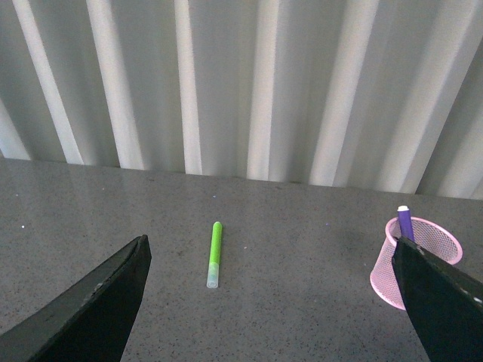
Find: distance between gripper tips and the green marker located at x=215, y=254. No need to be exact.
Answer: roughly 38 cm
Give me the side offset to the pink cup located at x=434, y=236, measured from the fingertips. No need to be exact.
Answer: right: 26 cm
Looking at this photo, what's the depth of the pink cup located at x=434, y=236? No need to be exact.
Answer: roughly 41 cm
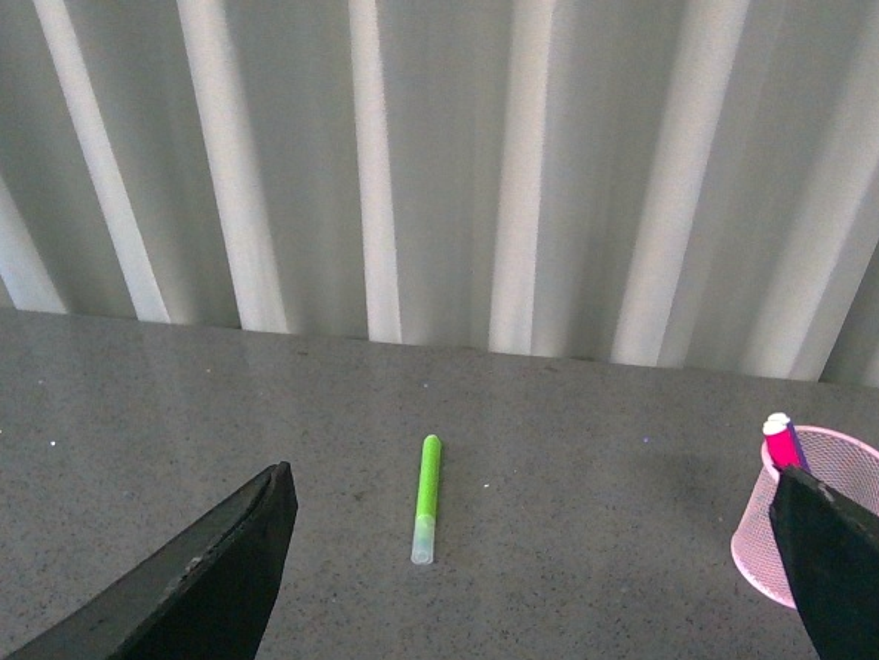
Find: distance between gripper tips and the cup located at x=853, y=481. No need to be exact.
Answer: roughly 41 cm
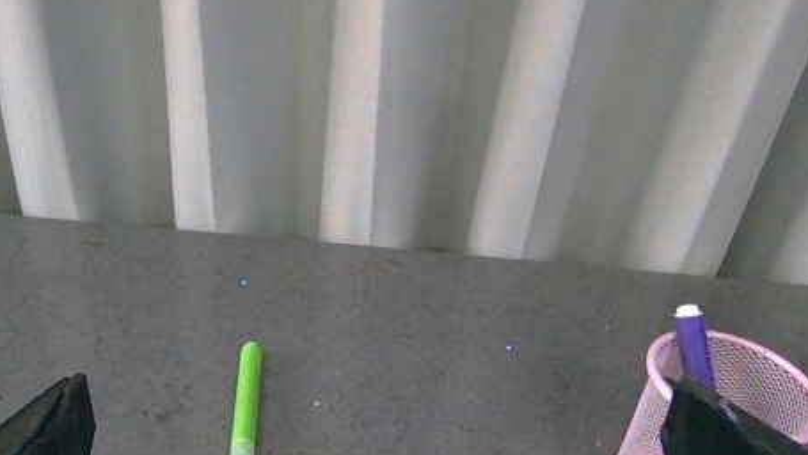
Find: distance between gripper tips and the lime-green marker. No need to be exact.
Answer: roughly 38 cm
